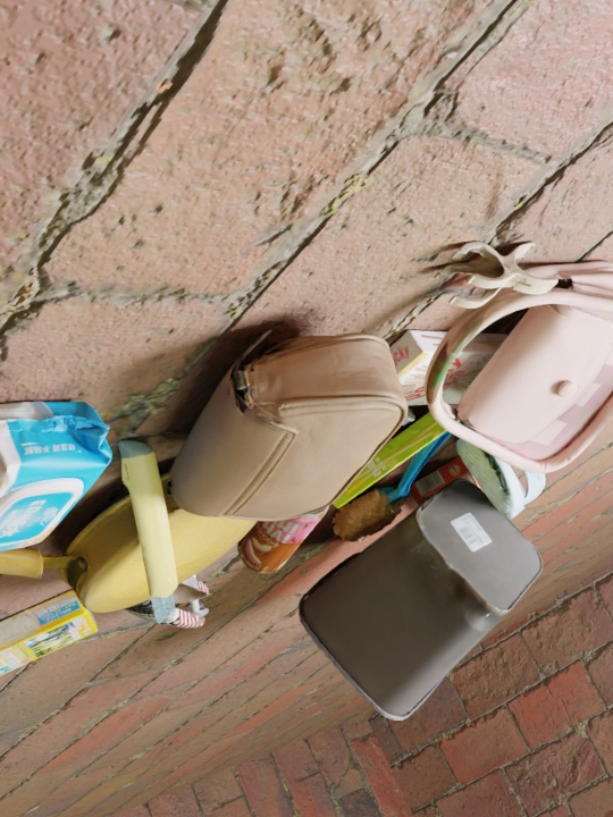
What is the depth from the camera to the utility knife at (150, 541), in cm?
84.3
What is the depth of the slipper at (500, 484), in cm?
122.5
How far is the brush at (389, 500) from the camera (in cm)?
119.7
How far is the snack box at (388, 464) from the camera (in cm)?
106.4
